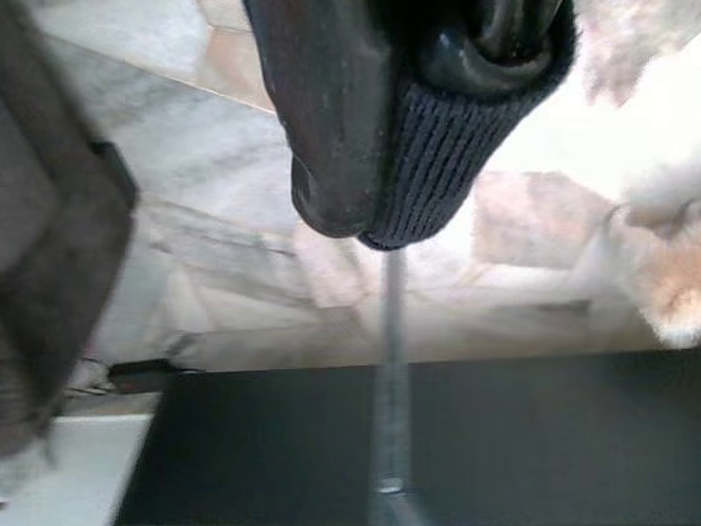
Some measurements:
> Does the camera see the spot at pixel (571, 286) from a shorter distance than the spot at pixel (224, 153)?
No.
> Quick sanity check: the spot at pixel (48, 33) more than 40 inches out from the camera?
No.
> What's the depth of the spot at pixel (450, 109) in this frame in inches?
3.1 inches.
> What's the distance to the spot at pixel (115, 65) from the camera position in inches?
31.3 inches.
